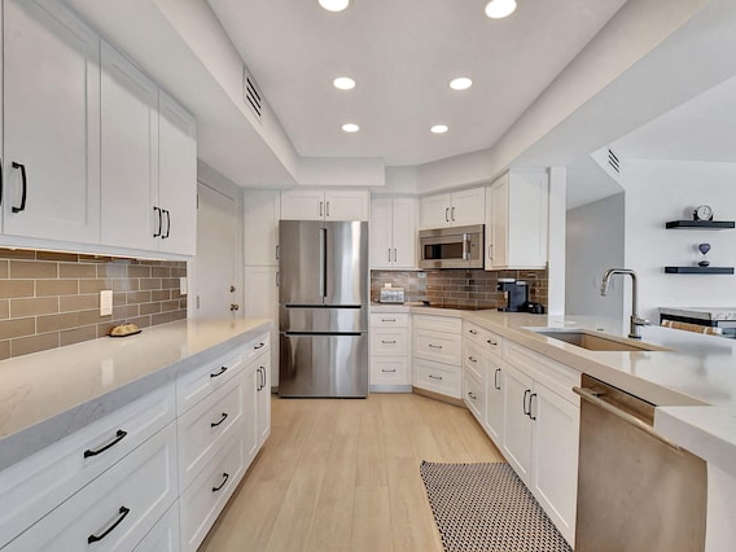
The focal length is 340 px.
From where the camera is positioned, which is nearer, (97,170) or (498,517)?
(97,170)

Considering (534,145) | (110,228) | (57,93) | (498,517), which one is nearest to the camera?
(57,93)

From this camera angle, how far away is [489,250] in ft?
10.7

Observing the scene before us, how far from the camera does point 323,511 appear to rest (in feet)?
5.96

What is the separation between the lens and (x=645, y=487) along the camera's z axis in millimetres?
1005

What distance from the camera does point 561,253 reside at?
2925 millimetres

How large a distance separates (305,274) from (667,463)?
2.94 metres

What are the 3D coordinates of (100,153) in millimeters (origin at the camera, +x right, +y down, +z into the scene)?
(-1006, -461, 1302)

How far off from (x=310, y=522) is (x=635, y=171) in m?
4.68

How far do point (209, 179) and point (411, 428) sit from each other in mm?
2700

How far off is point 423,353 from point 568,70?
104 inches

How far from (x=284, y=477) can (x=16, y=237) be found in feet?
5.99

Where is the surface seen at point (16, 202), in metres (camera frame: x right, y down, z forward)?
(-1.00, -0.21, 0.99)

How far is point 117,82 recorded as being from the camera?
138 cm

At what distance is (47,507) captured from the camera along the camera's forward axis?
0.77 m

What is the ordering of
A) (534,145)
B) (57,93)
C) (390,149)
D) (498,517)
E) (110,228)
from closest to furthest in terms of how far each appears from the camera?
1. (57,93)
2. (110,228)
3. (498,517)
4. (534,145)
5. (390,149)

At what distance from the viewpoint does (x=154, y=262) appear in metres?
2.12

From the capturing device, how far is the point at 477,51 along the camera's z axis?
1.77m

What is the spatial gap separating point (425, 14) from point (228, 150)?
5.43ft

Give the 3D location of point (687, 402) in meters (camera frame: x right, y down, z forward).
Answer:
(0.84, 0.33, 0.86)

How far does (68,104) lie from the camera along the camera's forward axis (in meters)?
1.17

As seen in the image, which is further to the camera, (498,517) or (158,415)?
(498,517)

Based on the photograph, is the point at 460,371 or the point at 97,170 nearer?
the point at 97,170
